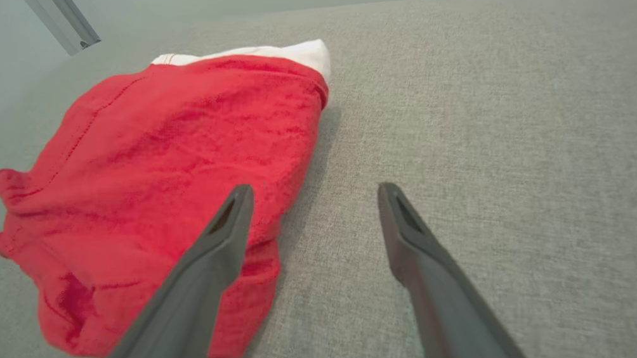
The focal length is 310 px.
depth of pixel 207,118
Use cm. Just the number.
17.3
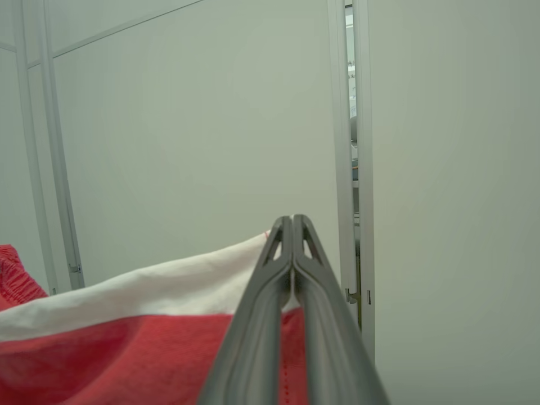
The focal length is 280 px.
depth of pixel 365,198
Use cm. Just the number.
61.3
